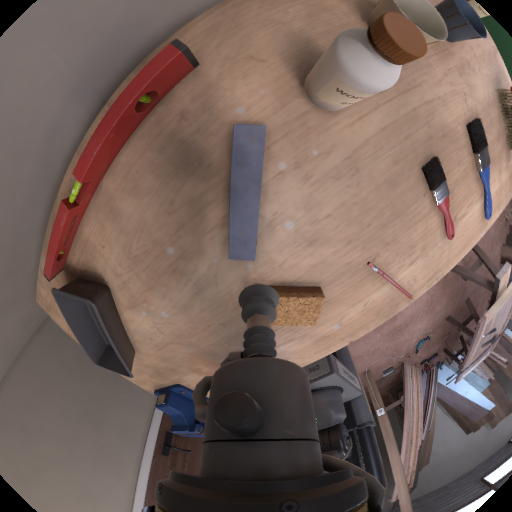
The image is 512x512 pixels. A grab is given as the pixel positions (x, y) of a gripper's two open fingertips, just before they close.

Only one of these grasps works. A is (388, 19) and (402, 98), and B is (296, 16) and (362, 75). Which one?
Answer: A

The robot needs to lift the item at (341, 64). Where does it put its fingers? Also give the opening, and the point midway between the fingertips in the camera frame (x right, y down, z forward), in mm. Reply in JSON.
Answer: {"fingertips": [[346, 23], [404, 85]], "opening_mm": 58, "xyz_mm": [80, -134, 67]}

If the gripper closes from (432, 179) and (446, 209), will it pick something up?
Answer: No

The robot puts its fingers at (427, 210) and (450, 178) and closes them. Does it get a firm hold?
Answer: Yes

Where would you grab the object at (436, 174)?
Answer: [[429, 212], [450, 182]]

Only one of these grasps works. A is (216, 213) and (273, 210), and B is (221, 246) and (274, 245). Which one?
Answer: A

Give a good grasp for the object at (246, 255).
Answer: [[221, 194], [269, 197]]

